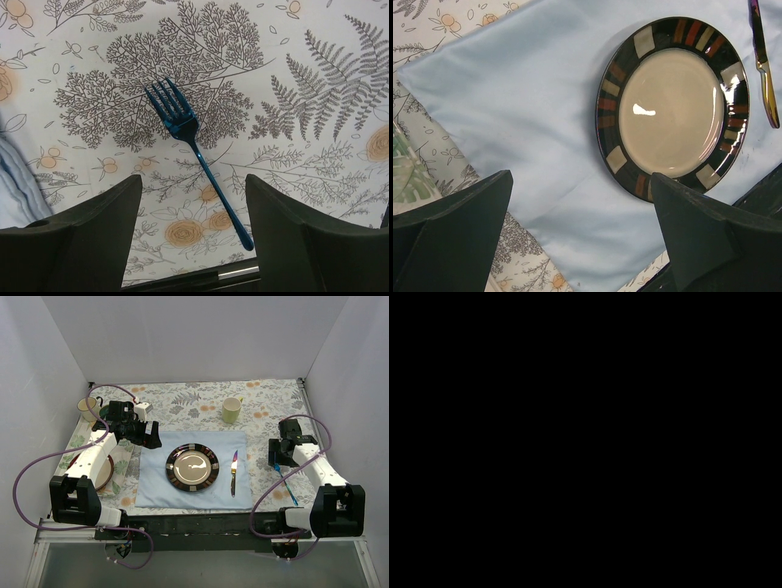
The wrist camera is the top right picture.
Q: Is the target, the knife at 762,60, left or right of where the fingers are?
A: right
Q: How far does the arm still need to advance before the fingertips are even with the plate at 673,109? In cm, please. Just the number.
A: 14.9
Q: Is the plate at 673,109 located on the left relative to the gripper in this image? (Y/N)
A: N
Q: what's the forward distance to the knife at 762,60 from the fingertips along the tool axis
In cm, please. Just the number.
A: 24.0
